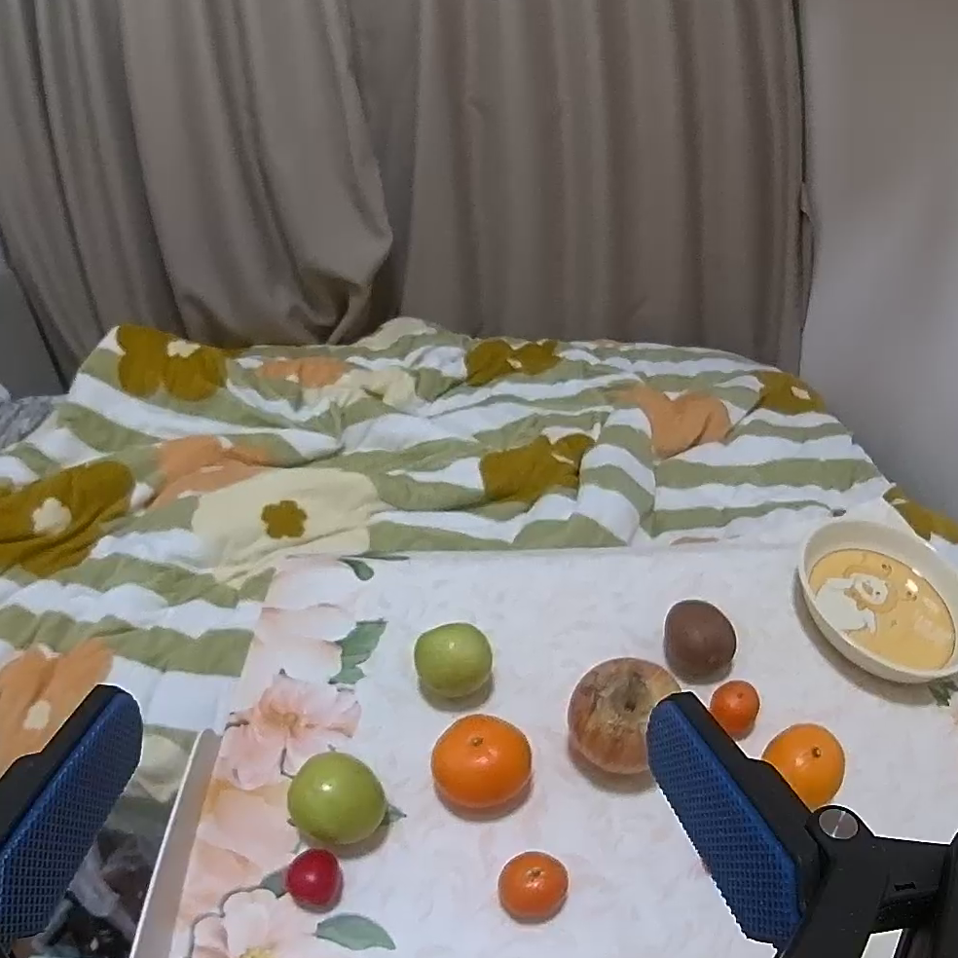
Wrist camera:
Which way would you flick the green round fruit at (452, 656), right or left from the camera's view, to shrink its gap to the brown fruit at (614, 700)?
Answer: Right.
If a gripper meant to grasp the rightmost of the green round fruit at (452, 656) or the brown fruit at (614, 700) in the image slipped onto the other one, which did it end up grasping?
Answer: The green round fruit.
